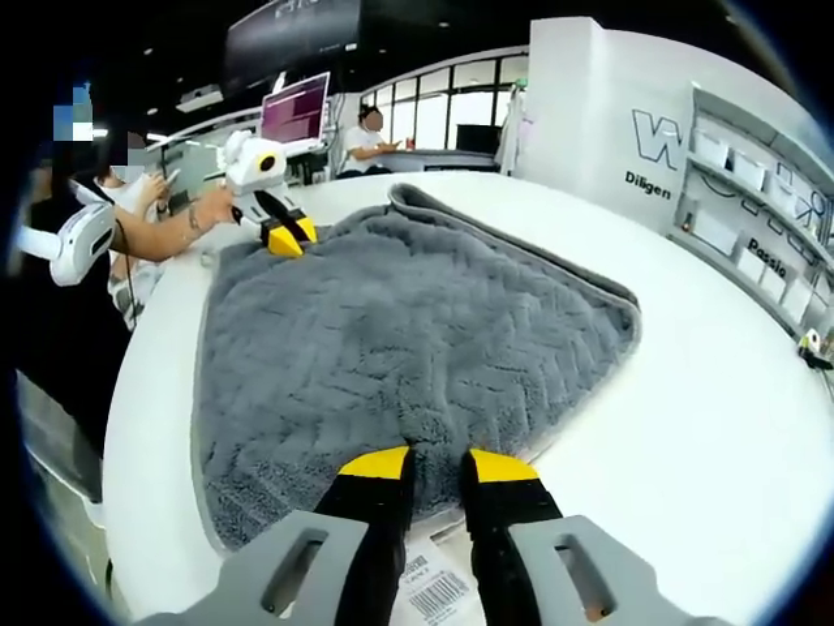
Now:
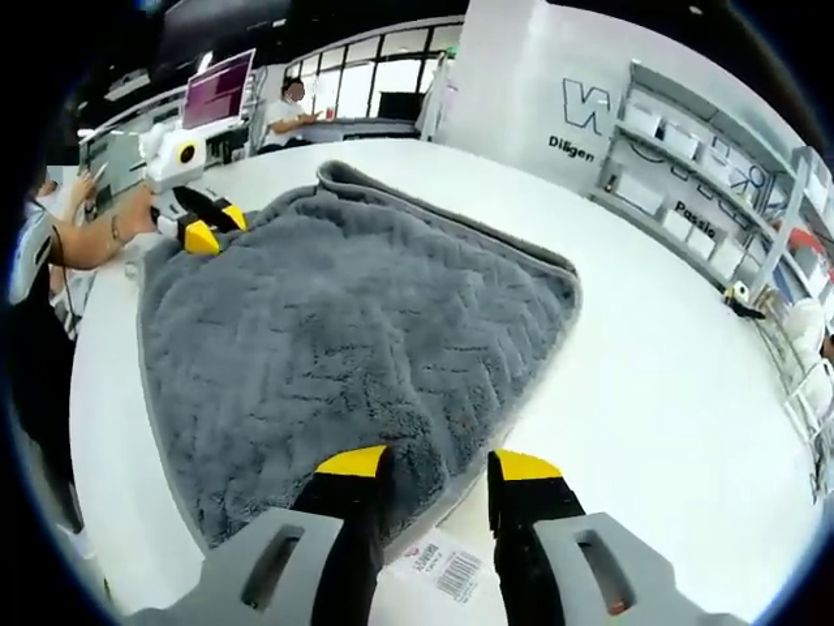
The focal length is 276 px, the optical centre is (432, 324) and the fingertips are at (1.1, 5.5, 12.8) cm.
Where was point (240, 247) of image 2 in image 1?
[311, 255]
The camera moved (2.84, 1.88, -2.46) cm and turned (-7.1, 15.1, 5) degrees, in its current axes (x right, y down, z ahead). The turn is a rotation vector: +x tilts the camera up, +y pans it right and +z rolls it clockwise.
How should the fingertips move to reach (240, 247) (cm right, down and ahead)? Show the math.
Match in image 1: (311, 255)
Lens distortion: too large to triangulate
Depth by eye: about 21.3 cm
Right of the camera: about -18.6 cm
Down from the camera: about -7.5 cm
Offset = (right, down, depth) - fingertips = (-18.6, -7.5, 21.3) - (1.1, 5.5, 12.8) = (-19.7, -13.0, 8.5) cm
Is that point where the fingertips would close? no
